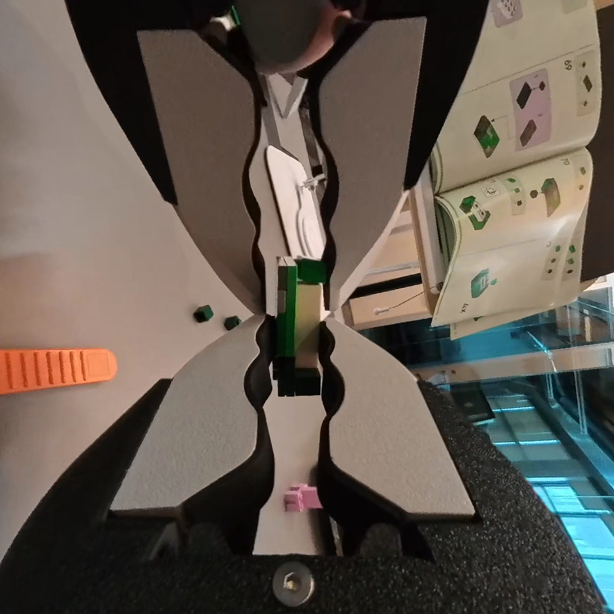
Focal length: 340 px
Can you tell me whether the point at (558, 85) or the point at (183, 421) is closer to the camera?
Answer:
the point at (183, 421)
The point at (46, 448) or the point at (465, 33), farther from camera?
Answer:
the point at (46, 448)
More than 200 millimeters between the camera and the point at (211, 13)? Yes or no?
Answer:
no
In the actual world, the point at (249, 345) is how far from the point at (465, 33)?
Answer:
96 millimeters
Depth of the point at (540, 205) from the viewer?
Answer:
407 millimeters
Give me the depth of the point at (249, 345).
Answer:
105 millimeters
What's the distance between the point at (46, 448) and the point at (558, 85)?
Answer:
521 millimeters
